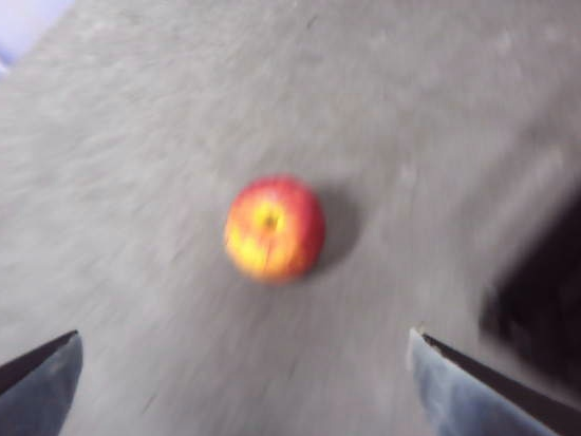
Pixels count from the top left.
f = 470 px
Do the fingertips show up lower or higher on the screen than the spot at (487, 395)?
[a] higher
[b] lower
[a] higher

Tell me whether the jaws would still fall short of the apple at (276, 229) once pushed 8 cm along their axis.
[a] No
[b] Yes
[b] Yes

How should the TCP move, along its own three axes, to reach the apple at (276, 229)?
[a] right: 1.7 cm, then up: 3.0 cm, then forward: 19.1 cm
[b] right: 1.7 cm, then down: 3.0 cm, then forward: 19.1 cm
[b] right: 1.7 cm, then down: 3.0 cm, then forward: 19.1 cm

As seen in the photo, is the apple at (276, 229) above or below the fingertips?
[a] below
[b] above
[b] above

